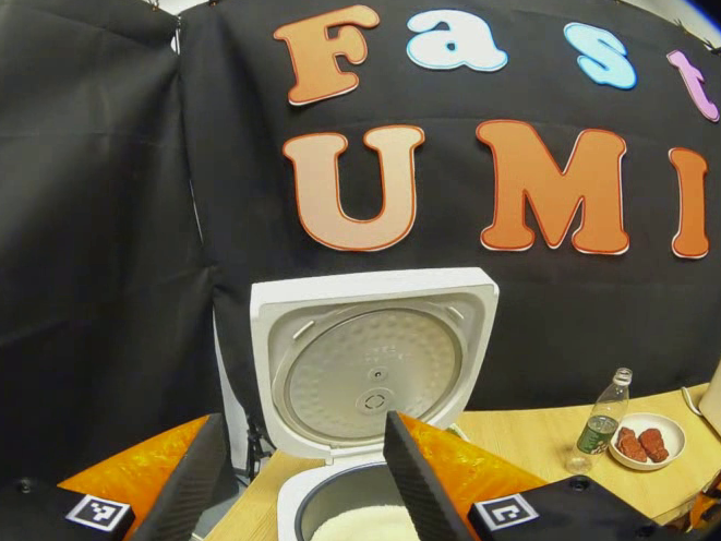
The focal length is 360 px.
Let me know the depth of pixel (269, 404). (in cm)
About 31.2 cm.
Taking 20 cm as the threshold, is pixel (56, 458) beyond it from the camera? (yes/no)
Yes.
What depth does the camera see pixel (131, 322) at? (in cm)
About 63.3 cm.
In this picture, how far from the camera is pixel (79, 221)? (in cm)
About 49.7 cm.
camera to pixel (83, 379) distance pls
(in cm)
About 47.8 cm.
